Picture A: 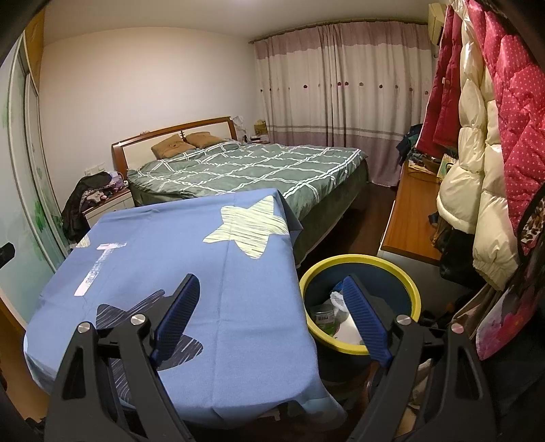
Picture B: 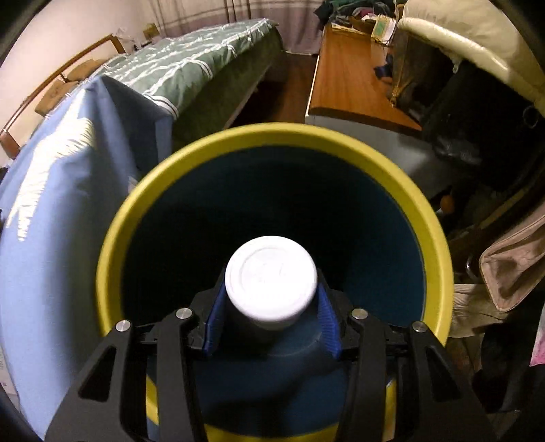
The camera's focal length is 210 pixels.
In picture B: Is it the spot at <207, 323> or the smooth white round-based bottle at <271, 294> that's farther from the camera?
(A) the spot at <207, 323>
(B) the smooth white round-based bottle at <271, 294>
(B) the smooth white round-based bottle at <271, 294>
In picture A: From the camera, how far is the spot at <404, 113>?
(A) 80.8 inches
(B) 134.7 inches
(A) 80.8 inches
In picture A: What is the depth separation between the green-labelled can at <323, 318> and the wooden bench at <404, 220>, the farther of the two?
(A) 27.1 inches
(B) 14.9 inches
(B) 14.9 inches
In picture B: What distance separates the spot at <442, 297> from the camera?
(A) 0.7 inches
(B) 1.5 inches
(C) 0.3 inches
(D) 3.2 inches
(D) 3.2 inches
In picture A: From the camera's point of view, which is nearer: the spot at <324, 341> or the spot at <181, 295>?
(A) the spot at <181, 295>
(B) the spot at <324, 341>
(A) the spot at <181, 295>
